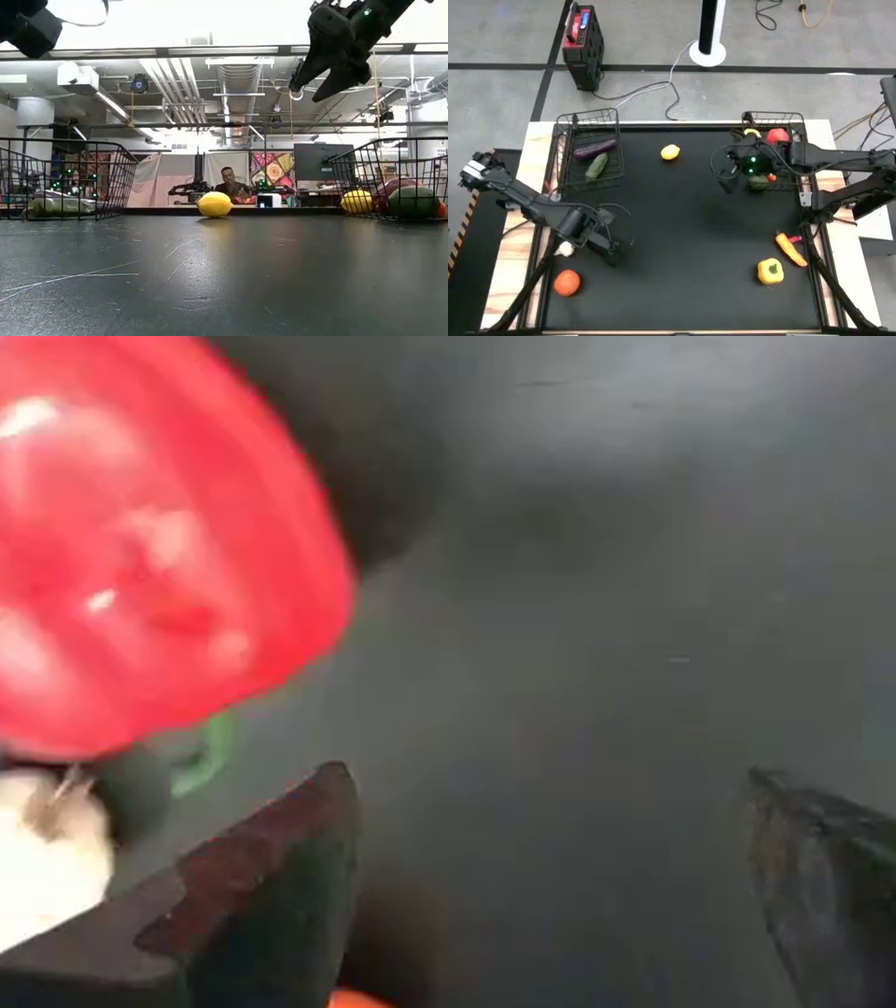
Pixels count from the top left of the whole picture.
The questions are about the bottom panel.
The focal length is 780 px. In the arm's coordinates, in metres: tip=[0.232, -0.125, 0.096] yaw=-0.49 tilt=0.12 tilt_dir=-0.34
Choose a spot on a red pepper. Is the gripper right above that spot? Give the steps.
Red pepper: at (96, 521)
Going straight down, the gripper lands at: (480, 611)
Offset right in the image ≈ -0.069 m
Offset up in the image ≈ 0.034 m
Image right, in the arm's axes = (cos(yaw), sin(yaw)) = (cos(-0.49), sin(-0.49)) = (0.882, -0.471)
Image up, in the arm's axes = (-sin(yaw), cos(yaw)) = (0.471, 0.882)
Move = offset right × image right + offset up × image up = -0.069 × (0.882, -0.471) + 0.034 × (0.471, 0.882) = (-0.045, 0.062) m
Target = tip + move = (0.232, -0.125) + (-0.045, 0.062) = (0.187, -0.063) m
Length of the move = √((-0.045)² + 0.062²) = 0.077 m
Lined up (within 0.02 m)? 0.077 ≥ 0.02, so no
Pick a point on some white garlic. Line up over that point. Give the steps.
White garlic: at (1, 870)
Going straight down, the gripper lands at: (480, 611)
Offset right in the image ≈ -0.116 m
Offset up in the image ≈ -0.050 m
Image right, in the arm's axes = (cos(yaw), sin(yaw)) = (cos(-0.49), sin(-0.49)) = (0.882, -0.471)
Image up, in the arm's axes = (-sin(yaw), cos(yaw)) = (0.471, 0.882)
Move = offset right × image right + offset up × image up = -0.116 × (0.882, -0.471) + (-0.050) × (0.471, 0.882) = (-0.126, 0.011) m
Target = tip + move = (0.232, -0.125) + (-0.126, 0.011) = (0.106, -0.114) m
Length of the move = √((-0.126)² + 0.011²) = 0.126 m
Already lined up (within 0.02 m)? 0.126 ≥ 0.02, so no
